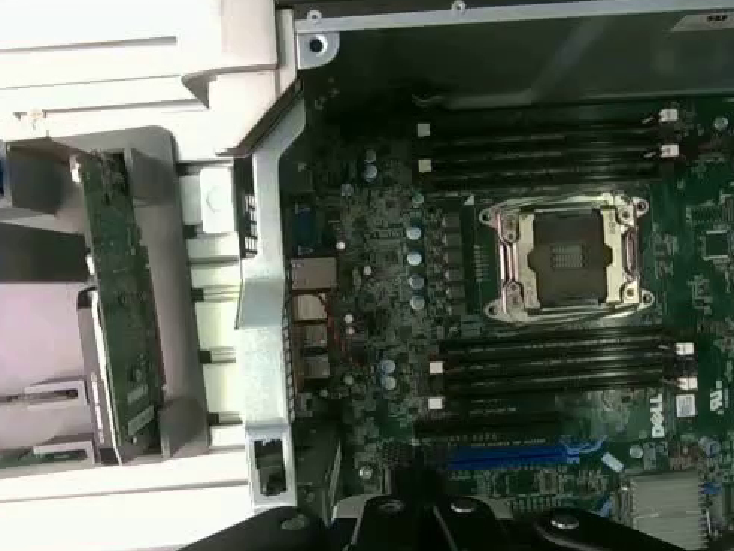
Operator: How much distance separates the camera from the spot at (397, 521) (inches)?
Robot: 4.0 in.
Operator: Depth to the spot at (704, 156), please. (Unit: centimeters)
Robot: 34.6 cm.
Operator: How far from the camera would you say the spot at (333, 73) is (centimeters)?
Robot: 26.8 cm.
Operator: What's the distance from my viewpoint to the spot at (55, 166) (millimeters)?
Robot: 370 mm.
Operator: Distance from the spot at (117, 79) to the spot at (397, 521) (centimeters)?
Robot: 36.1 cm.
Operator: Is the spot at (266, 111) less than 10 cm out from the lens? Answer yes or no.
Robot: No.
